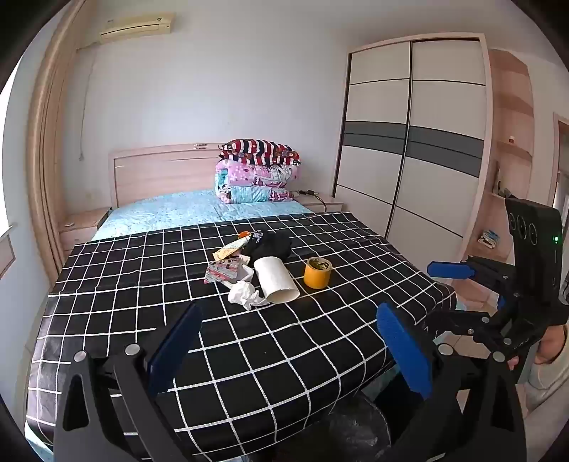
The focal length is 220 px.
When point <244, 125> and the checked cover near <285, 355> are compared by distance to the camera, the closer is the checked cover near <285, 355>.
The distance from the camera to point <457, 152> is 1.2 m.
The picture puts point <294, 188> at a depth of 2.4 m.
Point <191, 378> lies at roughly 0.2 m from the camera.
Seen from the camera, point <299, 94> lies at a depth of 1.9 m.
In this image, the depth of point <361, 235> is roughly 0.6 m.
